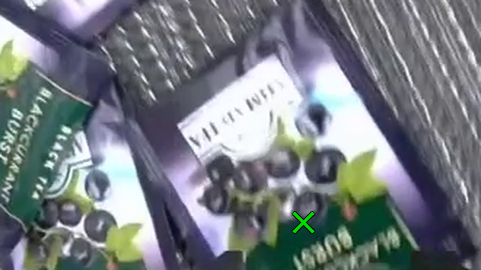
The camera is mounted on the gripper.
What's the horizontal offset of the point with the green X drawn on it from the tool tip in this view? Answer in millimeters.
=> 7 mm left
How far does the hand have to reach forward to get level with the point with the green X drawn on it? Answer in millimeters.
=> approx. 21 mm
